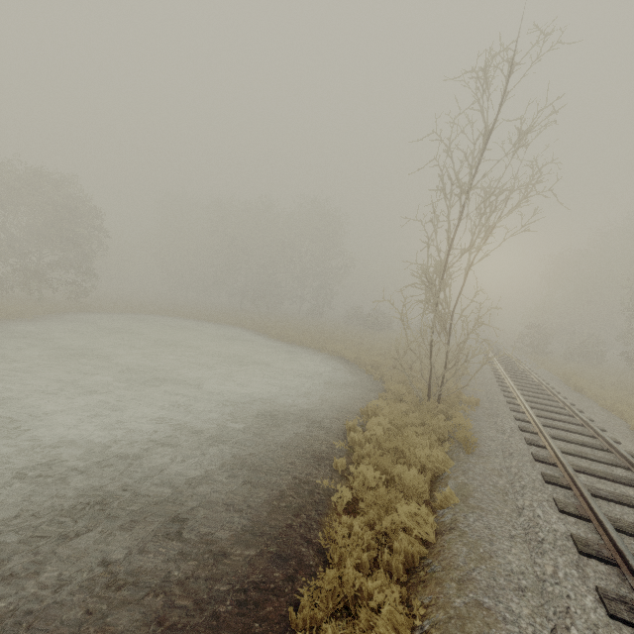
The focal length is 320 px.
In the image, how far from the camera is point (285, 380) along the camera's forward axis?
45.6 ft

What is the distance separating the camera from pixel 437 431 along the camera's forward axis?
349 inches

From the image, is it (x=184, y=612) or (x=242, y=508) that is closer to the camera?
(x=184, y=612)

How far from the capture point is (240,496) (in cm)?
580

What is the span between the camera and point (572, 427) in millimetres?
9641

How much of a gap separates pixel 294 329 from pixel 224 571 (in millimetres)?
26459

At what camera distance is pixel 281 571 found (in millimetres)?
4324

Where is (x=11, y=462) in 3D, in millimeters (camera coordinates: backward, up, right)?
(-6129, -2806, -5909)

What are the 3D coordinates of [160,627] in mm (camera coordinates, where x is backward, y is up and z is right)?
(-3473, -3402, -1709)

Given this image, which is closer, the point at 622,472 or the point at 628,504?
the point at 628,504

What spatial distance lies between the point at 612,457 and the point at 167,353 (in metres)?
17.6

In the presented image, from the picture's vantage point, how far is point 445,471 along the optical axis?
6.89 m

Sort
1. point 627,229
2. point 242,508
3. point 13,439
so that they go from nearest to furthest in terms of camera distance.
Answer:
point 242,508 → point 13,439 → point 627,229

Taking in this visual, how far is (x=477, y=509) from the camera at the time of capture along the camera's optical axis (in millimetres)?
5277

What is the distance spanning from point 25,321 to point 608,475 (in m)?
28.6

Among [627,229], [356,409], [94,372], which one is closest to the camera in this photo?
[356,409]

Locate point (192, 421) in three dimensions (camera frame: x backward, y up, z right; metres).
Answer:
(-8.77, -2.89, -3.44)

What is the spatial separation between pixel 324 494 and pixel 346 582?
7.76ft

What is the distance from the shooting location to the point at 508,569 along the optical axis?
4.08m
